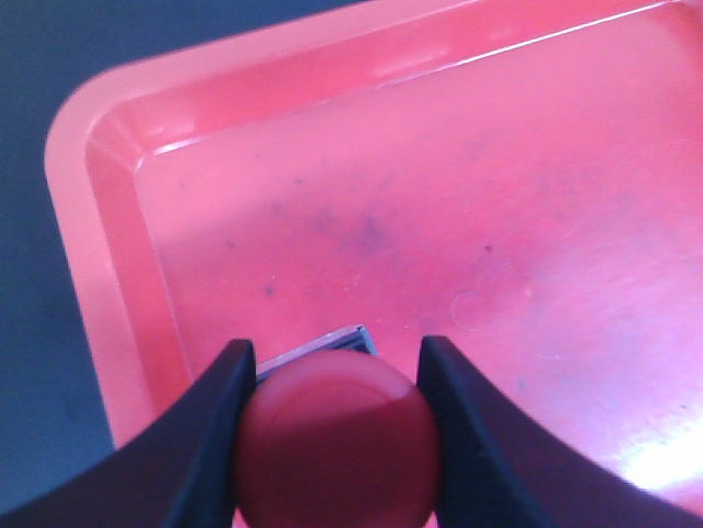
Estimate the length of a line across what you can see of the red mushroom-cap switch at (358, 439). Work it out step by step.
Actual size ≈ 2.9 cm
Opposite edges: (237, 439), (437, 439)
Size in pixels = 437 − 237 = 200 px
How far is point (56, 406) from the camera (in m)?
0.214
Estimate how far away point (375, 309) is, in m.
0.230
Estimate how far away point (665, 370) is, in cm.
23.2
